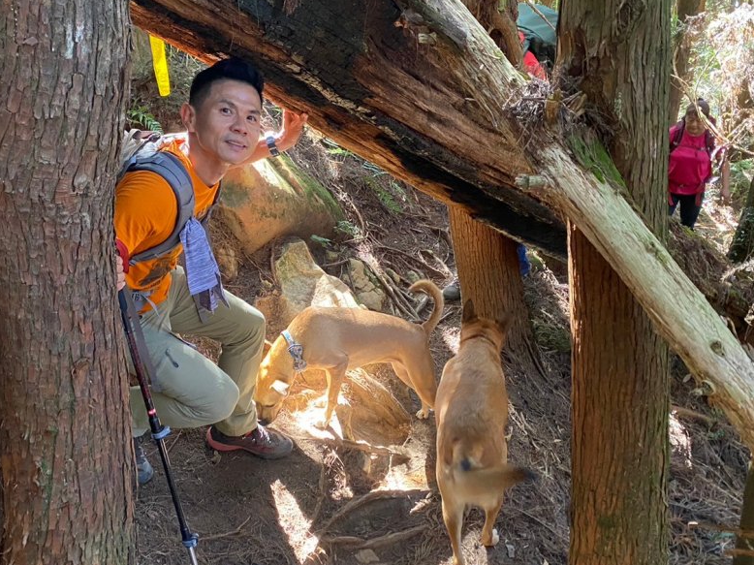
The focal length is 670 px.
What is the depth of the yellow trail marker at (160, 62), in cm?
404.3
